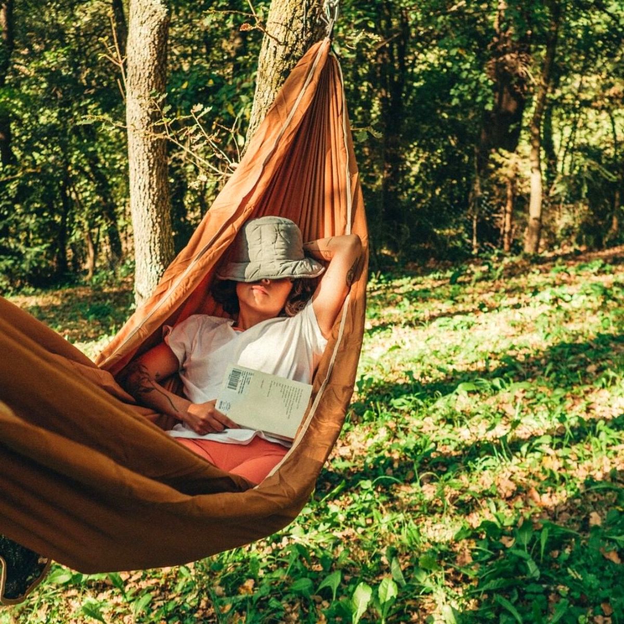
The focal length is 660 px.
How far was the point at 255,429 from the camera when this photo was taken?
2127mm

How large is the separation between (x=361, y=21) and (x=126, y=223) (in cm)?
526

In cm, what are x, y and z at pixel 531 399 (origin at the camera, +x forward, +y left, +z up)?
(332, -110, -44)

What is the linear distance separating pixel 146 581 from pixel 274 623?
53 cm

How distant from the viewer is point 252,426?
2.13 meters

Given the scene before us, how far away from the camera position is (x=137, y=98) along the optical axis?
3.74 meters

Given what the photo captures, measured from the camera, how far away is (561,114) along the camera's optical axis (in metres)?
8.04

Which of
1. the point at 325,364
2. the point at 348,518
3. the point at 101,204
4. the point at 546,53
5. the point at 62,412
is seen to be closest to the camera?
the point at 62,412

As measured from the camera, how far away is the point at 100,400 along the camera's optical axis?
1.36m

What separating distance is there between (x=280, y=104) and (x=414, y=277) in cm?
422

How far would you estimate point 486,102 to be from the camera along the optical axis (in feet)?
22.7

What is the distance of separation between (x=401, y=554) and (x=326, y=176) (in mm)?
1509

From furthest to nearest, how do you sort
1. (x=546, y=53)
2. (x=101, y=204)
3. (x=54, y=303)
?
(x=101, y=204) > (x=54, y=303) > (x=546, y=53)

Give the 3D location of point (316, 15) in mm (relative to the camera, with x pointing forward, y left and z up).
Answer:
(2703, -18, 1206)

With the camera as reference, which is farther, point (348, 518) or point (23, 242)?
point (23, 242)

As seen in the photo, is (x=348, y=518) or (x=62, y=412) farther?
(x=348, y=518)

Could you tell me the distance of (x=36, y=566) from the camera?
5.58 ft

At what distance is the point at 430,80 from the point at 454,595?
6730 mm

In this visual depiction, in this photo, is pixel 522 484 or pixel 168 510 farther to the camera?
pixel 522 484

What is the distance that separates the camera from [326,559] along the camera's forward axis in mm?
2400

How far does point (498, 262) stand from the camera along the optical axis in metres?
6.83

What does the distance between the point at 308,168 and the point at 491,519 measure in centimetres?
157

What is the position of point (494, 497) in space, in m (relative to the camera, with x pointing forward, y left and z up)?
(2.61, -0.72, -0.73)
